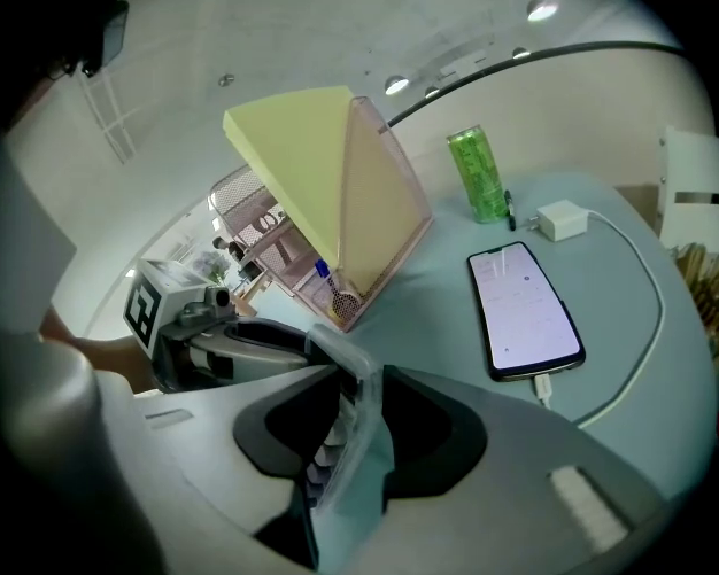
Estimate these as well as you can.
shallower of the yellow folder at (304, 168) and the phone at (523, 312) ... The phone
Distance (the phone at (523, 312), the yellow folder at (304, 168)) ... 11.3 inches
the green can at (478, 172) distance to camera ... 7.3 inches
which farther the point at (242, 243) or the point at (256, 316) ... The point at (256, 316)
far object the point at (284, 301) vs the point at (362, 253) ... The point at (284, 301)
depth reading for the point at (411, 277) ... 10.1 inches
